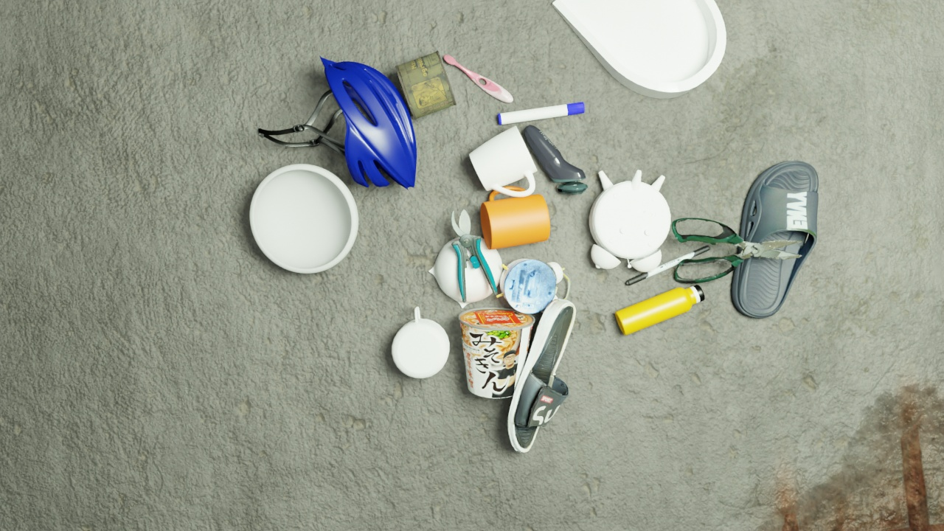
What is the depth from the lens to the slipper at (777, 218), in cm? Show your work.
Edges: (789, 160), (765, 317)
Physical span parallel to the image plane ≈ 25.7 cm
Apparent span = √((789 - 765)² + (317 - 160)²) = 159 px
Focal length ≈ 680 px
Distance from the camera = focal length · physical span / apparent span = 680 · 25.7 / 159 = 109.9 cm
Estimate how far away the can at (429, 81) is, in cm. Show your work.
Edges: (416, 58), (435, 112)
Physical span parallel to the image plane ≈ 9.1 cm
Apparent span = √((435 - 416)² + (112 - 58)²) = 57 px
Distance from the camera = focal length · physical span / apparent span = 680 · 9.1 / 57 = 108.6 cm
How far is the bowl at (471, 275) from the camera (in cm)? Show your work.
Edges: (428, 270), (501, 270)
Physical span parallel to the image plane ≈ 12.1 cm
Apparent span = 501 - 428 = 73 px
Distance from the camera = focal length · physical span / apparent span = 680 · 12.1 / 73 = 112.7 cm
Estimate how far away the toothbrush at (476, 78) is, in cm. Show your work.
Edges: (443, 56), (512, 102)
Physical span parallel to the image plane ≈ 13.7 cm
Apparent span = √((512 - 443)² + (102 - 56)²) = 83 px
Distance from the camera = focal length · physical span / apparent span = 680 · 13.7 / 83 = 112.2 cm
